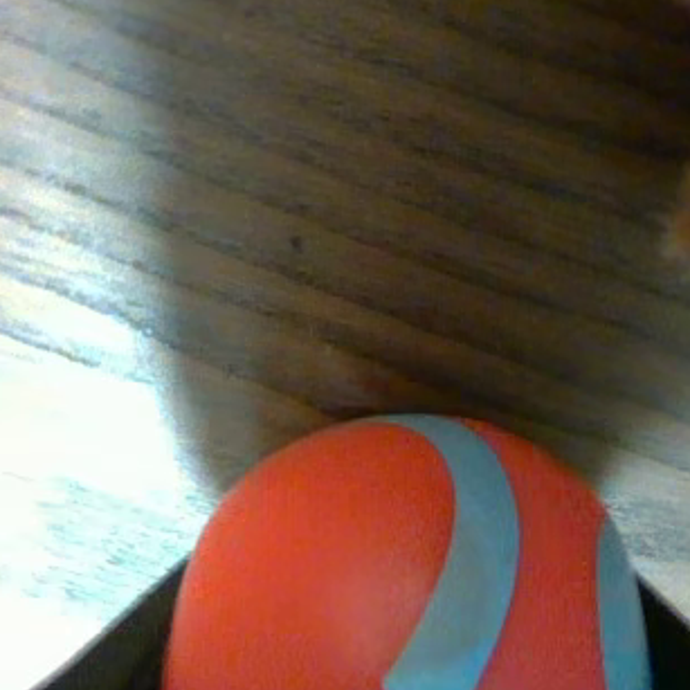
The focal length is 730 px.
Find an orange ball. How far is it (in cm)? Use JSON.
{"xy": [412, 592], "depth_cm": 6.2}
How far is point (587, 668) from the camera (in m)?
0.06
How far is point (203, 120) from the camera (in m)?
0.08
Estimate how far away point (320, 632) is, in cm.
6.1
